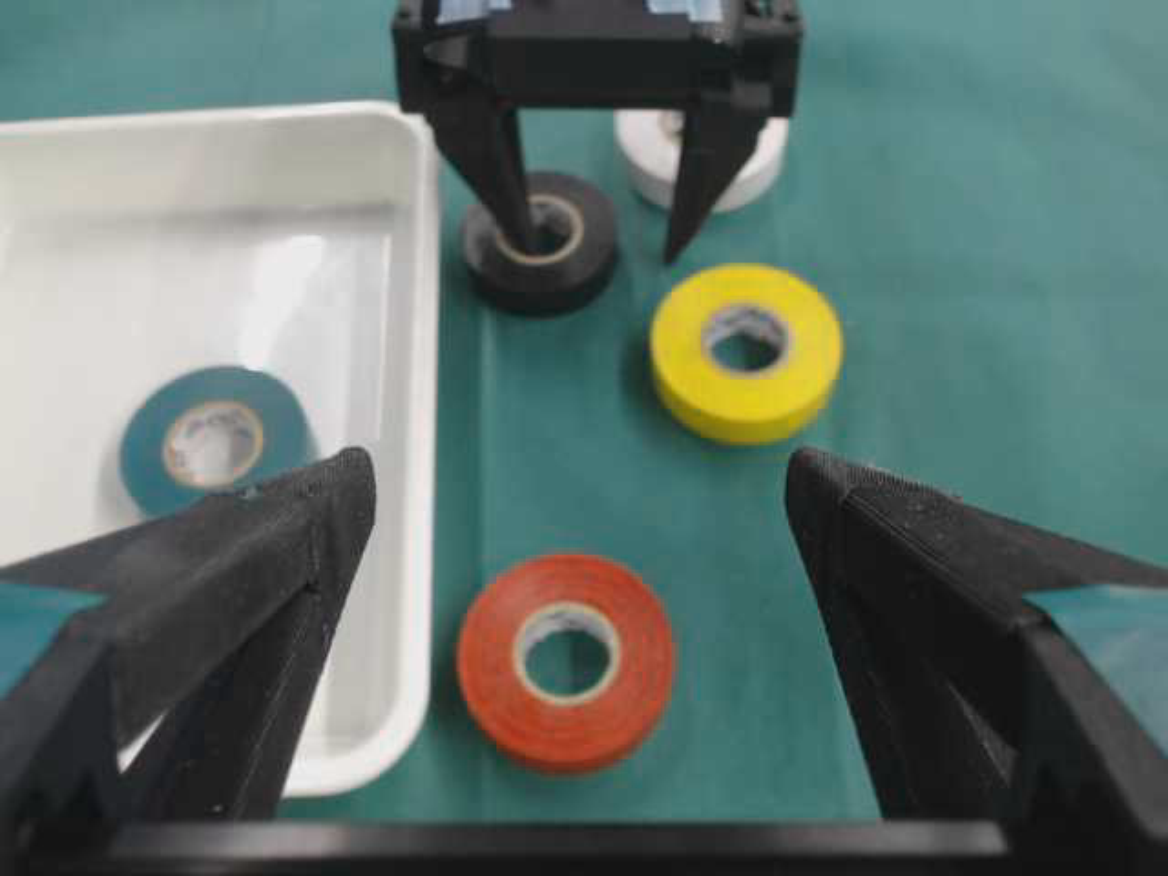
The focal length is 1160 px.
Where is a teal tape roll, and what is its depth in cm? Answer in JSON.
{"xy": [216, 429], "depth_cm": 46.1}
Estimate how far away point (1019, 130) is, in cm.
54.2
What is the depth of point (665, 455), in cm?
46.0
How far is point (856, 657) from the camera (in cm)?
13.9
